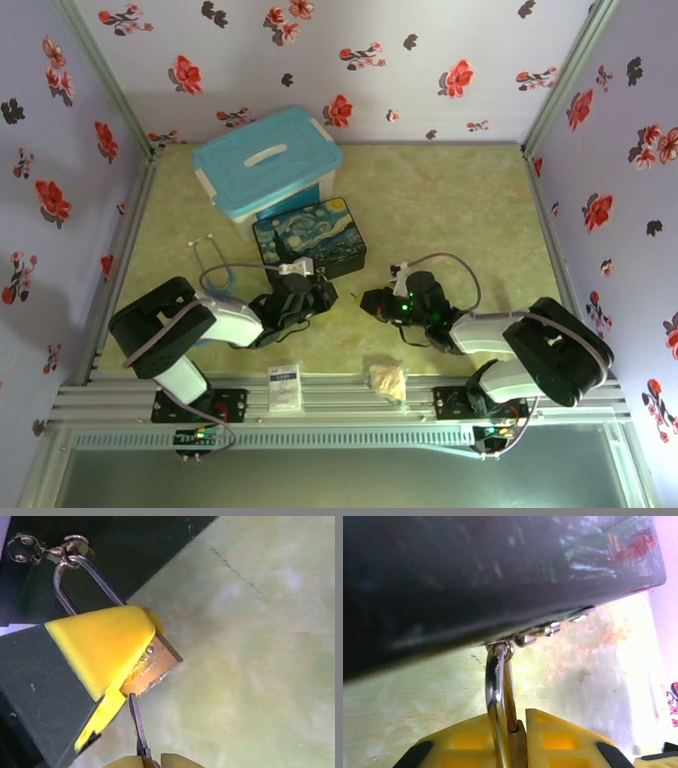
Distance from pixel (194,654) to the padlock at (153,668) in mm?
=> Roughly 37 mm in a straight line.
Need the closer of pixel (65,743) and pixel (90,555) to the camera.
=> Pretty sure it's pixel (65,743).
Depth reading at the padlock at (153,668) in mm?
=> I'd estimate 147 mm.
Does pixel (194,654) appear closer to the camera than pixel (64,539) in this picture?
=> no
